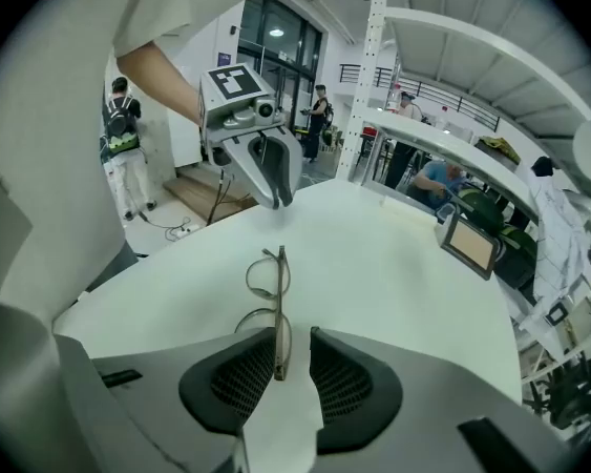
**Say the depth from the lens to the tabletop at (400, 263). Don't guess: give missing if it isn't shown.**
Looking through the camera, the tabletop at (400, 263) is about 9.4 inches away.

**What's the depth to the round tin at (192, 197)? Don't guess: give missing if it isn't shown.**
missing

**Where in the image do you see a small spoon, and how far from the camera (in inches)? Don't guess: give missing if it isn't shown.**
missing

